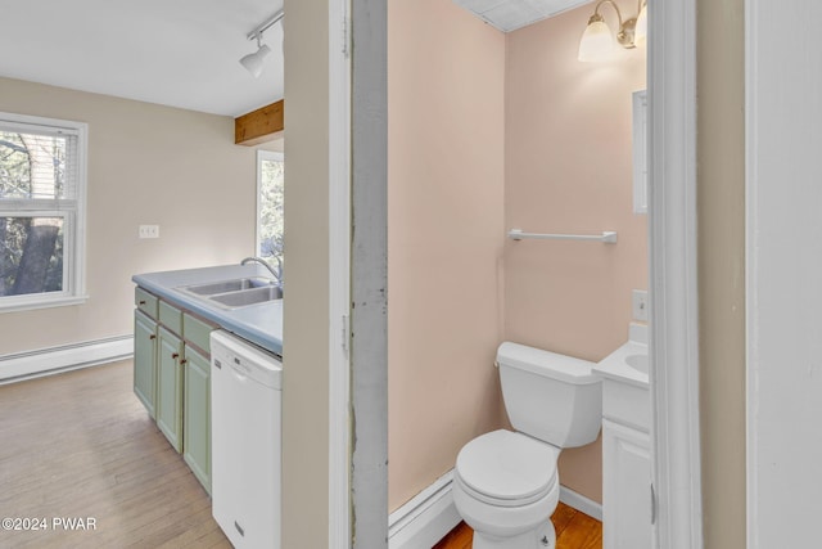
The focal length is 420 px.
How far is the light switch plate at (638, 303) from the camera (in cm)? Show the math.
Opposite edges: (640, 290), (640, 321)
Real size ≈ 12.9 cm
Size in pixels = 321 - 290 = 31 px
Distance from the camera = focal length · real size / size in pixels = 420 · 12.9 / 31 = 174.8 cm
